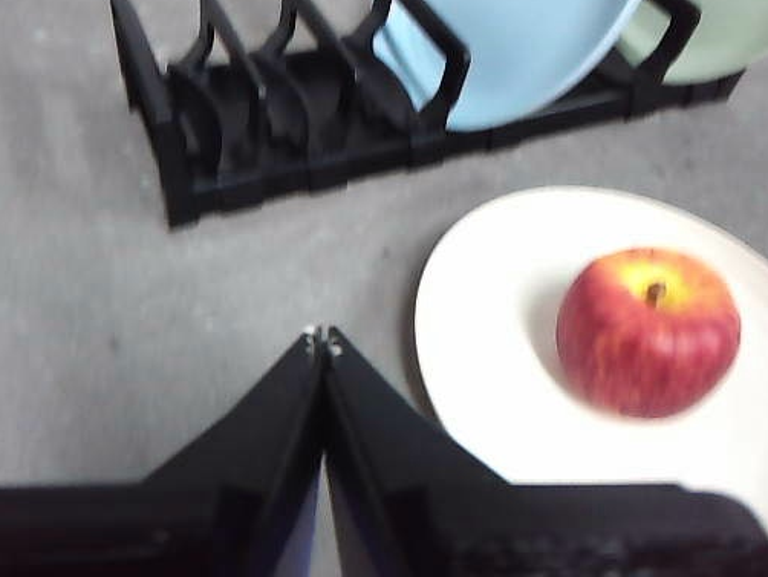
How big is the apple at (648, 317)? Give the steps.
True size: about 7.1 cm
Edges: (648, 248), (648, 417)
Size in pixels = 417 - 248 = 169 px
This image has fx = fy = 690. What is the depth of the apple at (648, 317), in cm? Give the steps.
Distance = focal length * true size / size in pixels = 690 * 7.1 / 169 = 29.0 cm
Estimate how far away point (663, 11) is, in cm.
45.5
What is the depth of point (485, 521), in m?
0.054
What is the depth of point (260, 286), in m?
0.356
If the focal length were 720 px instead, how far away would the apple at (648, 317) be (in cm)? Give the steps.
Distance = focal length * true size / size in pixels = 720 * 7.1 / 169 = 30.2 cm
